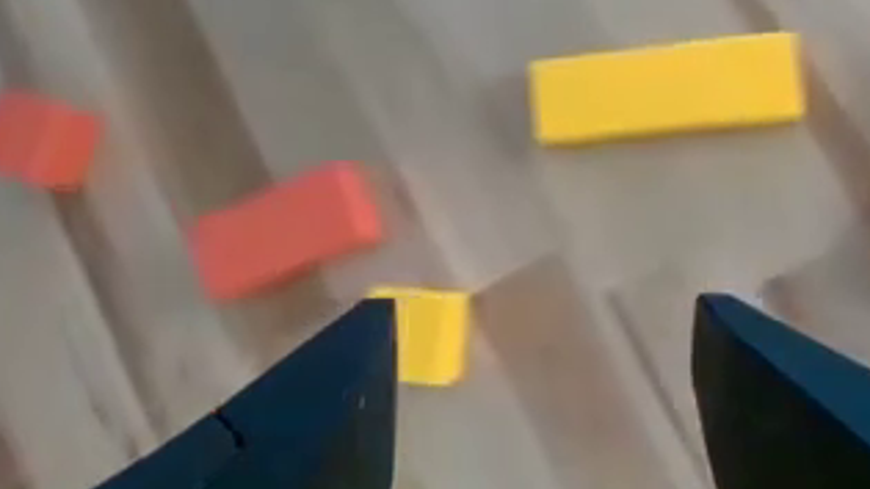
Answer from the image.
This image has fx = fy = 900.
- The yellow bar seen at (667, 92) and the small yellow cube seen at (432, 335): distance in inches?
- ~4.5 in
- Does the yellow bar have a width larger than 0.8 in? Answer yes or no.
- Yes
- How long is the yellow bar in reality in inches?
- ~3.7 in
